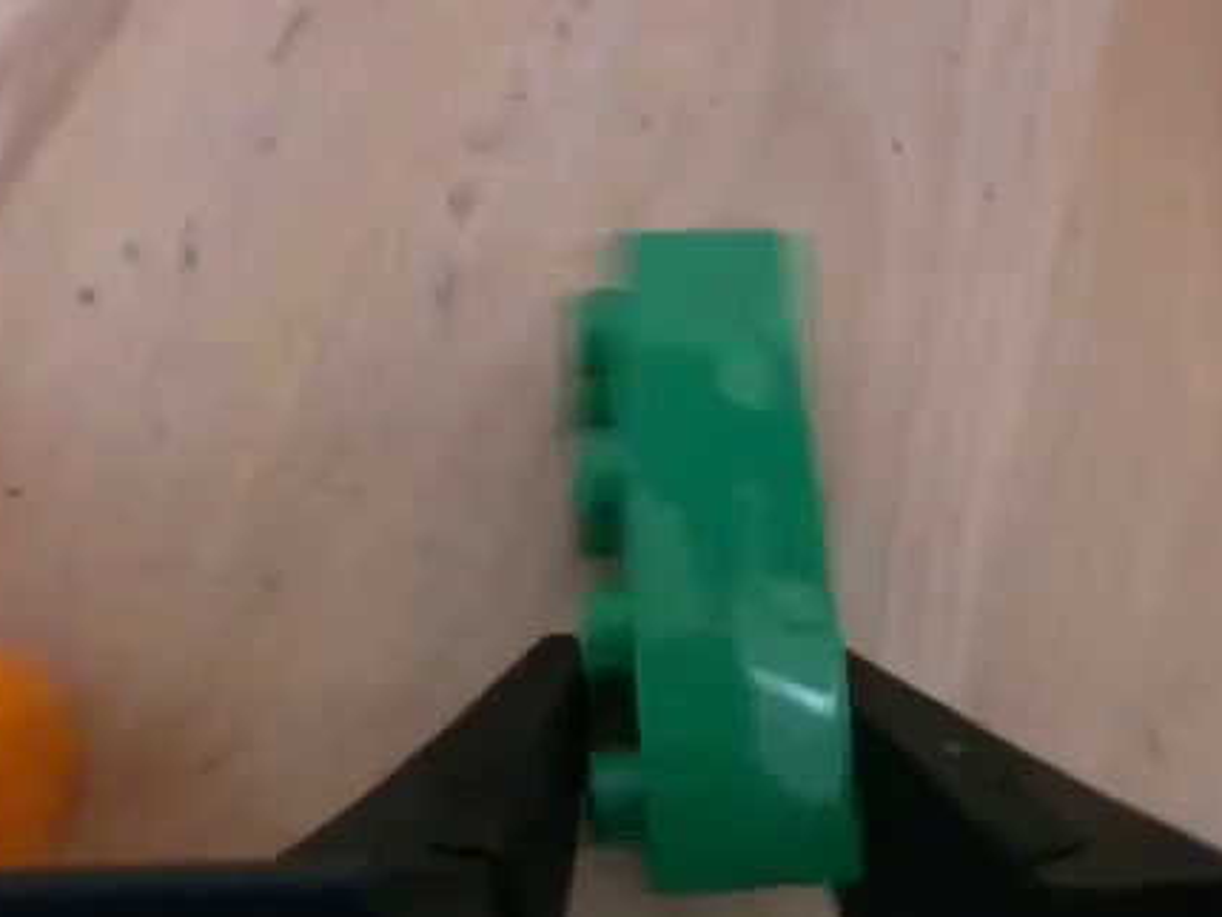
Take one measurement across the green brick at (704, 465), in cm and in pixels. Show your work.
Physical size ≈ 6.2 cm
Opposite edges: (692, 230), (728, 893)
Apparent size = √((728 − 692)² + (893 − 230)²) = 664 px
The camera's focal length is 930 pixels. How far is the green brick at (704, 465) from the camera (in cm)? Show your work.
Depth = focal length × physical size / apparent size = 930 × 6.2 / 664 = 8.7 cm
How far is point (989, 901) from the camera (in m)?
0.06
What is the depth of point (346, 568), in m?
0.11
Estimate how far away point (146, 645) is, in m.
0.11
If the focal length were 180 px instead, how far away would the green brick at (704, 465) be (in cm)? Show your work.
Depth = focal length × physical size / apparent size = 180 × 6.2 / 664 = 1.7 cm
